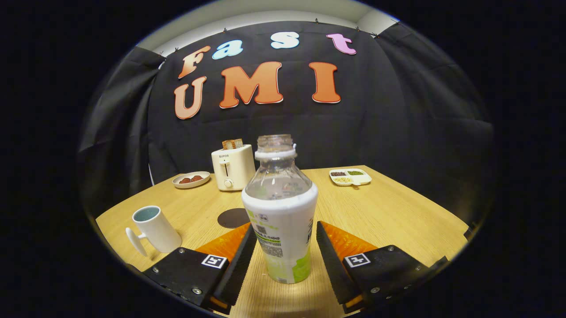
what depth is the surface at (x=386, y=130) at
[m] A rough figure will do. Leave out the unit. 0.63
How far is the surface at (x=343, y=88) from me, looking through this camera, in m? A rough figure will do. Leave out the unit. 0.60
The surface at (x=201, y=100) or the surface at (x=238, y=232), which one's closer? surface at (x=238, y=232)
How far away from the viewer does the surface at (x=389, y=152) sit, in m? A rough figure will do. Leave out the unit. 0.65
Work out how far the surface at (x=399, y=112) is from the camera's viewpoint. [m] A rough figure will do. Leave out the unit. 0.60
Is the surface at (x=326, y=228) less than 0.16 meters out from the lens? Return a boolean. true
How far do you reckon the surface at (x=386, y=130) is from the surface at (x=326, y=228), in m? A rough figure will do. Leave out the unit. 0.76
